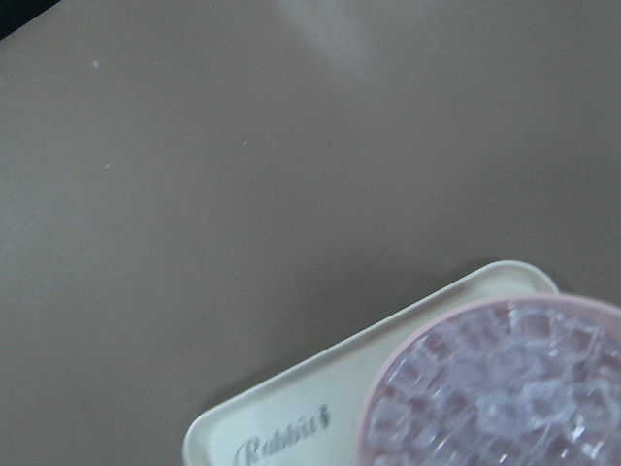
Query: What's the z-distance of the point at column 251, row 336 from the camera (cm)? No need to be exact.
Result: 36
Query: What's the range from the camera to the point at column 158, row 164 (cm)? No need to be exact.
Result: 38
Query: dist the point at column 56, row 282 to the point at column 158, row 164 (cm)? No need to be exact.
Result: 13
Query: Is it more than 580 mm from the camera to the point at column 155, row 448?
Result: no
